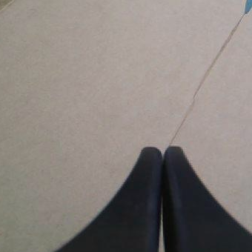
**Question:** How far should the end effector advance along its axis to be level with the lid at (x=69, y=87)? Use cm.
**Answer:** 17.5 centimeters.

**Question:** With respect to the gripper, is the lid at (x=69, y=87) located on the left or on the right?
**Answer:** Left.

